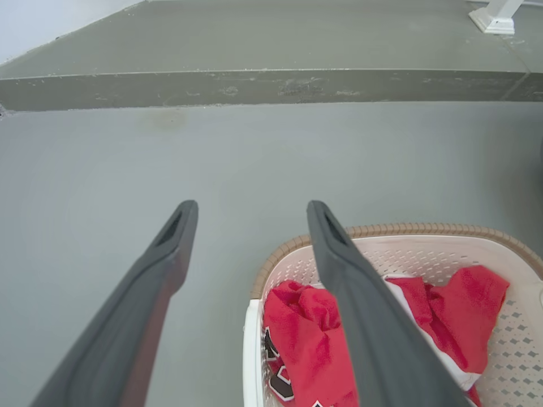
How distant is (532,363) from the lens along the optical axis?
0.903 ft

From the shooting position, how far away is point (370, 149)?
49.7cm

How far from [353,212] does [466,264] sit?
158 mm

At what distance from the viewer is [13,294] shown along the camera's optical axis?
13.10 inches

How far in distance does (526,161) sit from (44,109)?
89.5cm

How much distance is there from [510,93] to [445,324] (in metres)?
0.515

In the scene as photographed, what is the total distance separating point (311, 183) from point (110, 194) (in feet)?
1.061

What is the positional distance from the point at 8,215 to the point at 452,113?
0.805 metres

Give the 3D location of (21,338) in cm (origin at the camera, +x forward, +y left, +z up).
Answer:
(31.2, 31.7, -17.4)

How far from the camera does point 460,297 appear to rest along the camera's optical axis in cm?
31.3

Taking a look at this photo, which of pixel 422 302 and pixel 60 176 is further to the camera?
pixel 60 176

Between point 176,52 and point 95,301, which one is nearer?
point 95,301

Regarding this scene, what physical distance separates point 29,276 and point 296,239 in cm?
37.6

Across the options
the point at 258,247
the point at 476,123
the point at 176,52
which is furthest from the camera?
the point at 476,123

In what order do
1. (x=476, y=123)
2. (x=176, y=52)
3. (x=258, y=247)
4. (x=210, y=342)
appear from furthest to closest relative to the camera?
(x=476, y=123) → (x=176, y=52) → (x=258, y=247) → (x=210, y=342)

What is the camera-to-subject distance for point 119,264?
36.7cm

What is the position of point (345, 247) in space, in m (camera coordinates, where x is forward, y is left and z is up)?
(0.083, -0.021, -0.013)

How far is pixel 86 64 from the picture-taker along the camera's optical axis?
17.17 inches

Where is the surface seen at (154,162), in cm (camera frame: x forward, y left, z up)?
(44.6, 19.9, 7.0)

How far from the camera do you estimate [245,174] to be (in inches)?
17.74

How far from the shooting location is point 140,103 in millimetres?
489

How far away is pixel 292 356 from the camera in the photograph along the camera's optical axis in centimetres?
26.3

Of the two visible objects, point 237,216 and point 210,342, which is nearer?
point 210,342
